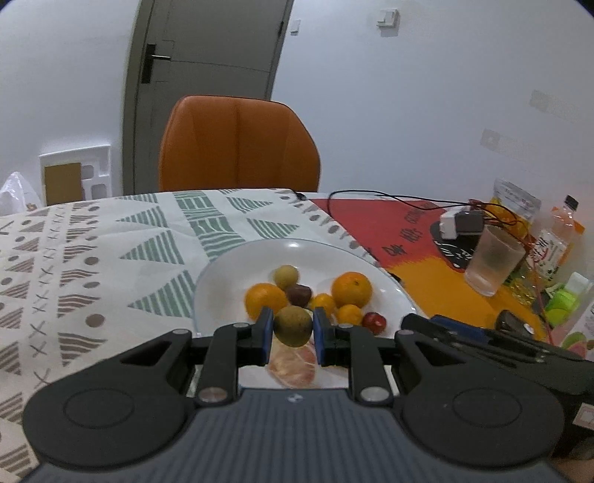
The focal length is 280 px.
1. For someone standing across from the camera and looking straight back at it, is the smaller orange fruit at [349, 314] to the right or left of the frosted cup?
Right.
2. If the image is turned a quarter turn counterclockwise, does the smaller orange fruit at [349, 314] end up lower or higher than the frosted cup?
Lower.
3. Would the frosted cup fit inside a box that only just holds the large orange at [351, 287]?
No.
